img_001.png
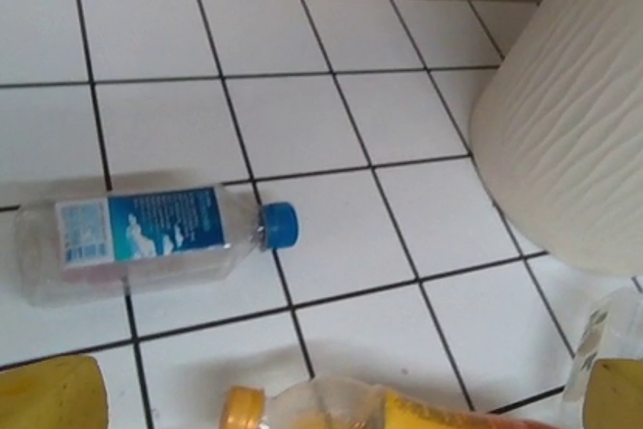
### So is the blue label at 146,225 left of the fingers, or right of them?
left

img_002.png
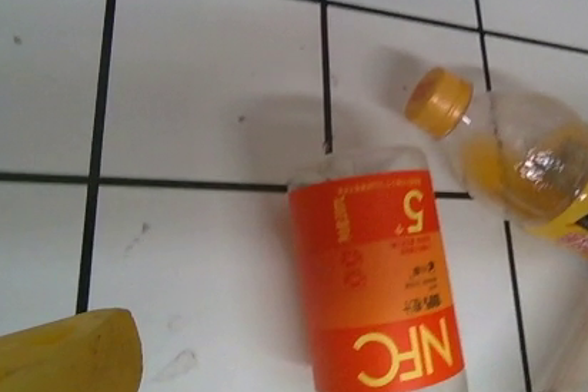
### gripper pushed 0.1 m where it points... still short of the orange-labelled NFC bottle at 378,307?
no

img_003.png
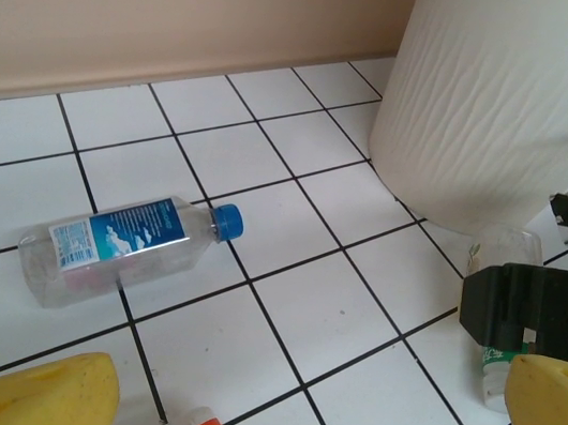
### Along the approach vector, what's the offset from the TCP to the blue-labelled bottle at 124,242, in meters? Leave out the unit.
0.199

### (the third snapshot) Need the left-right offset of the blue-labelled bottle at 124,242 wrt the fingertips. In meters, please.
0.134 left

